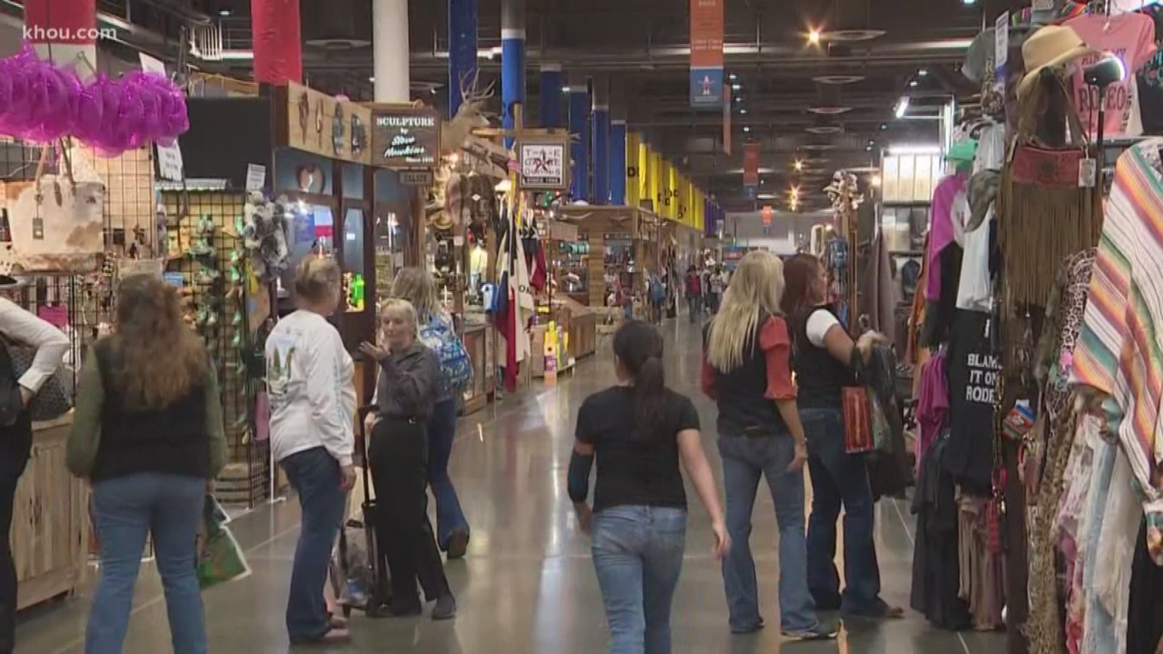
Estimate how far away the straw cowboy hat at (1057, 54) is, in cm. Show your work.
Edges: (1017, 92), (1089, 47)
Real size ≈ 26.2 cm
Size in the image = √((1089 − 1017)² + (92 − 47)²) = 85 px
Focal length ≈ 1290 px
Distance from the camera = focal length × real size ÷ size in the image = 1290 × 26.2 ÷ 85 = 397.6 cm
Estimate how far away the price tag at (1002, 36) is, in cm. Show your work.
Edges: (1002, 14), (1000, 68)
Real size ≈ 18.1 cm
Size in the image = √((1002 − 1000)² + (68 − 14)²) = 54 px
Distance from the camera = focal length × real size ÷ size in the image = 1290 × 18.1 ÷ 54 = 432.4 cm
